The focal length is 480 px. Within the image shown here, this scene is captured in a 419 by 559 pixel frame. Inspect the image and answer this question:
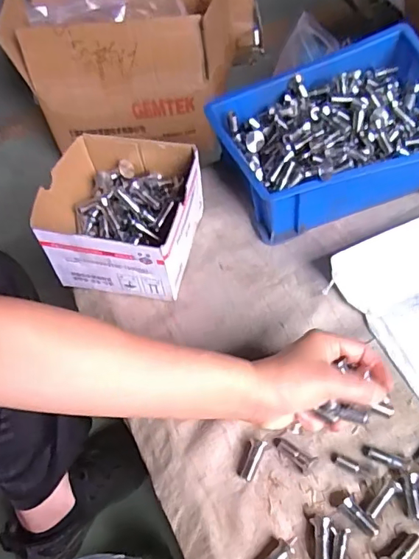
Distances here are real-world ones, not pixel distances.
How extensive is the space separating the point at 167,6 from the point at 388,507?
112.9cm

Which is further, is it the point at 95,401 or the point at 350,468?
the point at 350,468

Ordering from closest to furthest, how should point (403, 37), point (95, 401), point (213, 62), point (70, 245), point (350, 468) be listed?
point (95, 401), point (350, 468), point (70, 245), point (403, 37), point (213, 62)

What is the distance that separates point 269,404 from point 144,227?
25.7 centimetres

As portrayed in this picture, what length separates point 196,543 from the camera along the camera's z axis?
363 mm

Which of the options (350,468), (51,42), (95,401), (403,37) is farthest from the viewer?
(51,42)

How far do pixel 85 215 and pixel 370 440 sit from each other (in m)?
0.377

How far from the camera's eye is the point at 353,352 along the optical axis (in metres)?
0.377

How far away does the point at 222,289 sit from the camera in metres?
0.522

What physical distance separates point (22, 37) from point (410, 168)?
2.605 feet

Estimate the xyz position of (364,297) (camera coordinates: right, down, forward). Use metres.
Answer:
(0.160, 0.021, 0.486)

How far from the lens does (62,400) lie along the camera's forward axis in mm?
334

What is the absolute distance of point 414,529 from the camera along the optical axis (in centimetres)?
34.5

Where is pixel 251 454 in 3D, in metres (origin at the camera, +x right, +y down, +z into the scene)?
(0.036, 0.150, 0.389)

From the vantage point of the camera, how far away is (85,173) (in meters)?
0.576

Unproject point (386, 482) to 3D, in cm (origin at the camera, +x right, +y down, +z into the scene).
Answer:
(14.8, 16.9, 36.6)

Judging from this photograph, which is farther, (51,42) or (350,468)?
(51,42)

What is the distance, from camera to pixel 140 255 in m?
0.462

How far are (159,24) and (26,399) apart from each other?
0.874 m

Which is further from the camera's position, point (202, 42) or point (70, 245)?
point (202, 42)

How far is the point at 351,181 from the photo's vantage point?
516 mm

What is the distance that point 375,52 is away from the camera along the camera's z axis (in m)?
0.597

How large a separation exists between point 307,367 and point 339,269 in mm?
161
